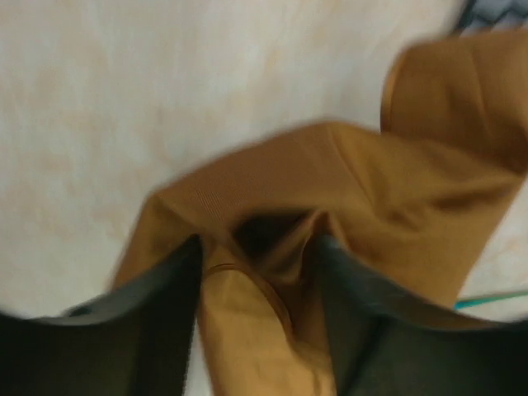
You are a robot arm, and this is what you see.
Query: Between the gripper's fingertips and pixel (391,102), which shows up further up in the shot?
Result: pixel (391,102)
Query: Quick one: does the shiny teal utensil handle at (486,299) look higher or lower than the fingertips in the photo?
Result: lower
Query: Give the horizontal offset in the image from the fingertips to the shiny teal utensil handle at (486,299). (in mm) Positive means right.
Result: 264
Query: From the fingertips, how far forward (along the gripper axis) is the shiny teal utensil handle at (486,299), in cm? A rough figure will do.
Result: 10
